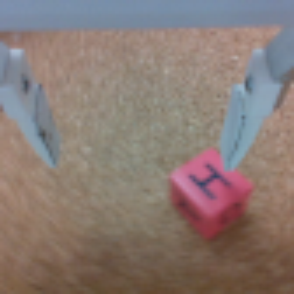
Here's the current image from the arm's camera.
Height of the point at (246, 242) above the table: 0.0 cm.
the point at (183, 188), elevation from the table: 3.6 cm.
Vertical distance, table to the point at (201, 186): 3.6 cm.
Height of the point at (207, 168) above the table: 3.7 cm.
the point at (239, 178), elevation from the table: 3.6 cm.
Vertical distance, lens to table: 22.7 cm.
